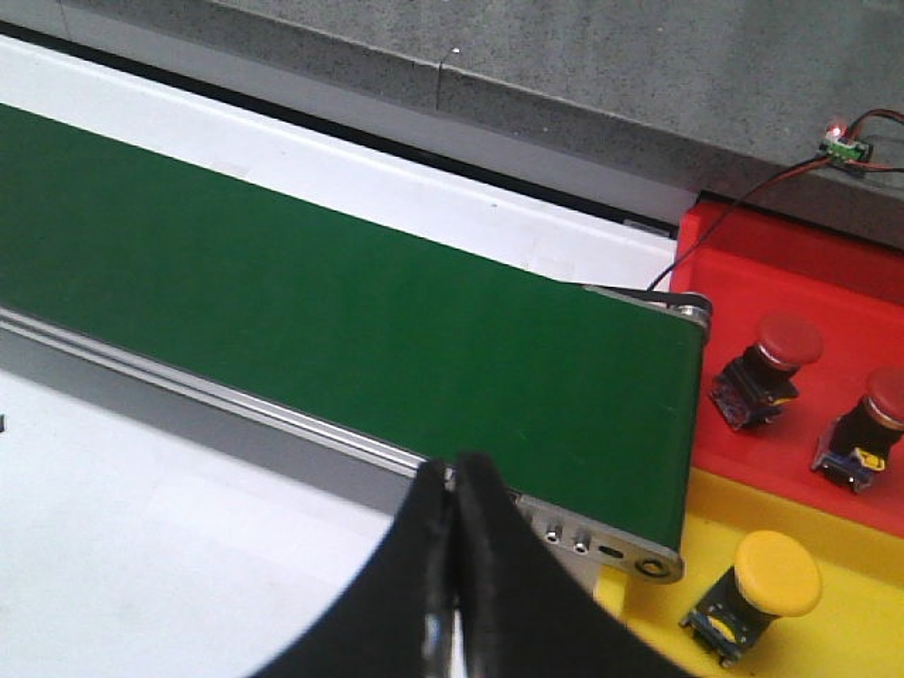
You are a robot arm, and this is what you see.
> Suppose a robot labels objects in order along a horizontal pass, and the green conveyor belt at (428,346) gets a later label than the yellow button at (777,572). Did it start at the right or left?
Right.
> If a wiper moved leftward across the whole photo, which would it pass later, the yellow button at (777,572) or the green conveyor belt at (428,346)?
The green conveyor belt.
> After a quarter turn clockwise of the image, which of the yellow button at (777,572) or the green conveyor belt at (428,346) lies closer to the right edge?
The green conveyor belt.
